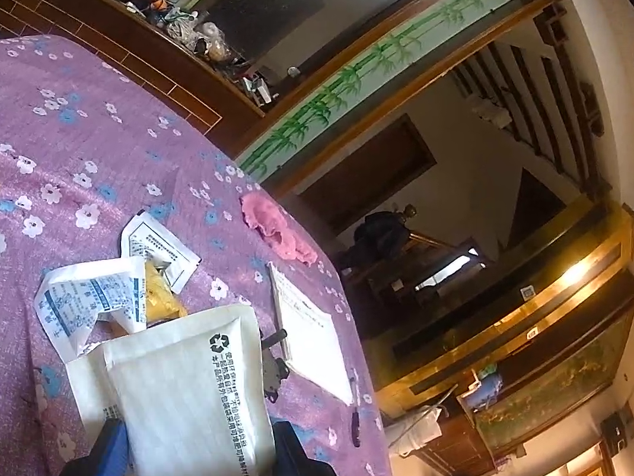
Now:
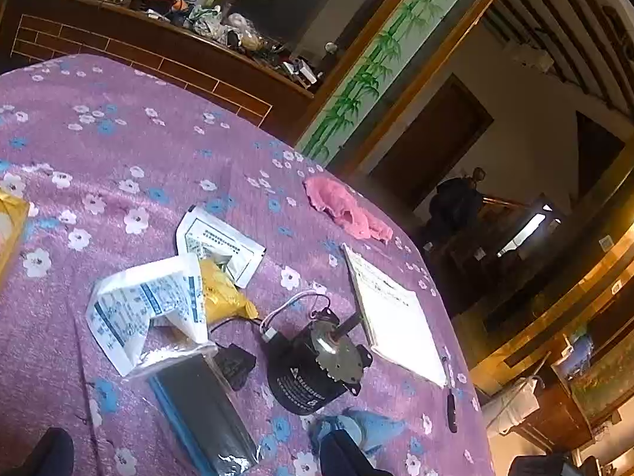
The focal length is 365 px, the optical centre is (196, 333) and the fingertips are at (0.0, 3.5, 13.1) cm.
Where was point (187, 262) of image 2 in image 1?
[133, 264]
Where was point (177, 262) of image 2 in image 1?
[125, 263]
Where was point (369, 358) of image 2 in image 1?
[286, 371]
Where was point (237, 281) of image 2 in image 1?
[172, 286]
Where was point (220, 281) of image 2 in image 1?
[159, 285]
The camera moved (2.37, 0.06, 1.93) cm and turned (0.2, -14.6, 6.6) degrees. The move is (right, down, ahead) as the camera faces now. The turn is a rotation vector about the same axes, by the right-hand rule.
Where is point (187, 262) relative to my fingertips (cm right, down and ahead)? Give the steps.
Same point in image 1: (133, 264)
Lens distortion: small
Corrected for the turn = (133, 264) rotated by (-0.2, 14.6, -6.6) degrees = (219, 269)
Shift in x = 219 - 187 = 32 px
Pixels from centre = 219 - 196 = 23 px
Depth = (focal length * move right - pixels from centre * move ahead) / shift = (365 * 2.37 - 23 * 1.93) / 32 = (865.05 - 44.39) / 32 = 820.66 / 32 = 25.6 cm
Right of the camera = (x - centre x) * depth / focal length = (187 - 196) * 25.6 / 365 = -0.6 cm
Down from the camera = (y - centre y) * depth / focal length = (262 - 333) * 25.6 / 365 = -5.0 cm
From the fingertips = (right, down, depth) - fingertips = (-0.6, -5.0, 25.6) - (0.0, 3.5, 13.1) = (-0.6, -8.5, 12.5) cm
Would the fingertips close on that exact spot? no
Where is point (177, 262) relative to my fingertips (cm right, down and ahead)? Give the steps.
Same point in image 1: (125, 263)
Lens distortion: small
Corrected for the turn = (125, 263) rotated by (-0.2, 14.6, -6.6) degrees = (211, 269)
Shift in x = 211 - 177 = 34 px
Pixels from centre = 211 - 196 = 15 px
Depth = (focal length * move right - pixels from centre * move ahead) / shift = (365 * 2.37 - 15 * 1.93) / 34 = (865.05 - 28.95) / 34 = 836.1 / 34 = 24.6 cm
Right of the camera = (x - centre x) * depth / focal length = (177 - 196) * 24.6 / 365 = -1.3 cm
Down from the camera = (y - centre y) * depth / focal length = (262 - 333) * 24.6 / 365 = -4.8 cm
From the fingertips = (right, down, depth) - fingertips = (-1.3, -4.8, 24.6) - (0.0, 3.5, 13.1) = (-1.3, -8.3, 11.5) cm
Would the fingertips close on that exact spot? no
